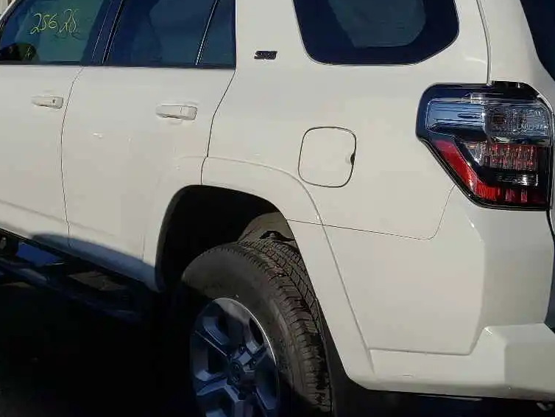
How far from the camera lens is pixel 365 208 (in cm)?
277

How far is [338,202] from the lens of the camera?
9.35 feet

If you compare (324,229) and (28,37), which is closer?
(324,229)

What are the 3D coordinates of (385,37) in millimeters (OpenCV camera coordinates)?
(344, -546, 2945)

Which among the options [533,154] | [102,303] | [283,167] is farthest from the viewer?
[102,303]

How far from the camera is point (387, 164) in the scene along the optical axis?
2719 mm

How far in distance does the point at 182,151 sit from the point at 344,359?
1.04m

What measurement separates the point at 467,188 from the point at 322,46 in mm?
830

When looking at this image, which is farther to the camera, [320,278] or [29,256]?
[29,256]

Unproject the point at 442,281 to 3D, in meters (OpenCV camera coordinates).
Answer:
(0.46, 0.20, 2.60)

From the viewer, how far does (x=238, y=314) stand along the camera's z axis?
3332 millimetres

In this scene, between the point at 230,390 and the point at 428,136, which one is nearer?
the point at 428,136

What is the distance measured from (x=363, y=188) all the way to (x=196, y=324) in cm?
107

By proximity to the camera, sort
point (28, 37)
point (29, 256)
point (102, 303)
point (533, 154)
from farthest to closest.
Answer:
1. point (29, 256)
2. point (28, 37)
3. point (102, 303)
4. point (533, 154)

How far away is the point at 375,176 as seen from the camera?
2746 mm

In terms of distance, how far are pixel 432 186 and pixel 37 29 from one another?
9.54 ft

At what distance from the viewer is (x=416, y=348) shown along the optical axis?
2713mm

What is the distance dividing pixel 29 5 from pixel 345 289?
9.52 ft

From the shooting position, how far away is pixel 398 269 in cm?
270

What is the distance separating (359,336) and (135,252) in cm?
129

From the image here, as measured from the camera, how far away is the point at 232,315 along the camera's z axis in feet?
11.0

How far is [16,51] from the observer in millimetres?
4915

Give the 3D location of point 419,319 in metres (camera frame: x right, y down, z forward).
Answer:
(0.41, 0.32, 2.68)
